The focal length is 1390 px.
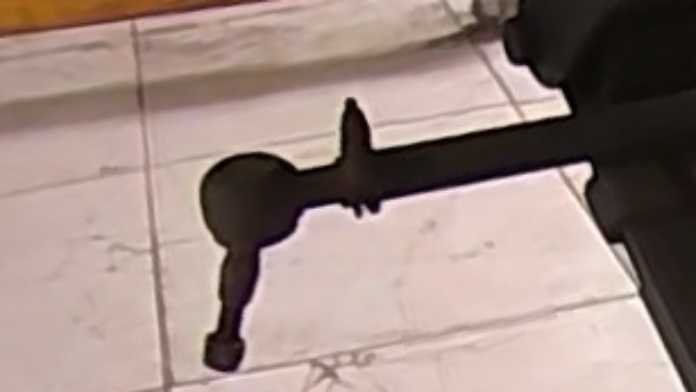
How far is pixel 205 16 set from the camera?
1542 mm

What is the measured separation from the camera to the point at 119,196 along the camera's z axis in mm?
1290

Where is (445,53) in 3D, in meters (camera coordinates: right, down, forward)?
(0.104, -0.152, 1.477)

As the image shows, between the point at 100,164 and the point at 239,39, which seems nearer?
the point at 100,164

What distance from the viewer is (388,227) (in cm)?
121.1

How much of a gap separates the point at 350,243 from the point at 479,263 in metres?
0.113

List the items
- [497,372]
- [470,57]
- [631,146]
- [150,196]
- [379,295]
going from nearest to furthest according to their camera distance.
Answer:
[631,146], [497,372], [379,295], [150,196], [470,57]

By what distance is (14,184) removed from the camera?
1.324m

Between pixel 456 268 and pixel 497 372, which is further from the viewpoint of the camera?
pixel 456 268

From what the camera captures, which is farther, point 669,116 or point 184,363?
point 184,363

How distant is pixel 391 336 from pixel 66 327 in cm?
26.5

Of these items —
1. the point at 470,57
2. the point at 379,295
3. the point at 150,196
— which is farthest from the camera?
the point at 470,57

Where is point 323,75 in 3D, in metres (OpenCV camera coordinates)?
(-0.027, -0.128, 1.481)

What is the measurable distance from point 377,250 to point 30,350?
30.1 centimetres

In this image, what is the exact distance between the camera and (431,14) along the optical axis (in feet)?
4.993

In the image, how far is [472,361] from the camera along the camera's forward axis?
1063mm

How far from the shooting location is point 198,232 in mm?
1208

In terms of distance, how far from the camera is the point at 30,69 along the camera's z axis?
1520 millimetres

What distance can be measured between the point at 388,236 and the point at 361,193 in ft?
2.125

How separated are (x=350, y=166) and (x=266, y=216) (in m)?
0.039

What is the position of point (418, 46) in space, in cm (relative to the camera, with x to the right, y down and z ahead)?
(7.7, -16.4, 152.2)

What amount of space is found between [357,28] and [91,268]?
19.27 inches

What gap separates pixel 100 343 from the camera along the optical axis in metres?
1.114
